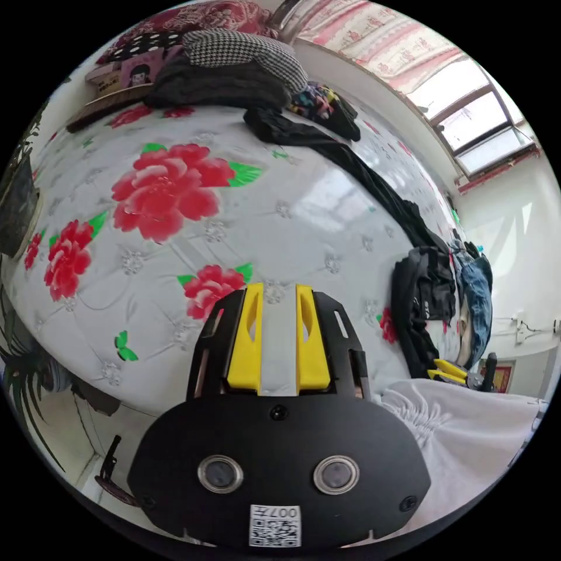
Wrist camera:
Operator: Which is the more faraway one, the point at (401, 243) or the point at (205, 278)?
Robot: the point at (401, 243)
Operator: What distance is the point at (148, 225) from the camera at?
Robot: around 18.0 cm
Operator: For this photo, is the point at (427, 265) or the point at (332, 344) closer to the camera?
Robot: the point at (332, 344)
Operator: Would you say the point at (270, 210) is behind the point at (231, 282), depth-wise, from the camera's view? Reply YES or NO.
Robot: YES
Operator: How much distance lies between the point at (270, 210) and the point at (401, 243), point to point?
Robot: around 40.4 cm
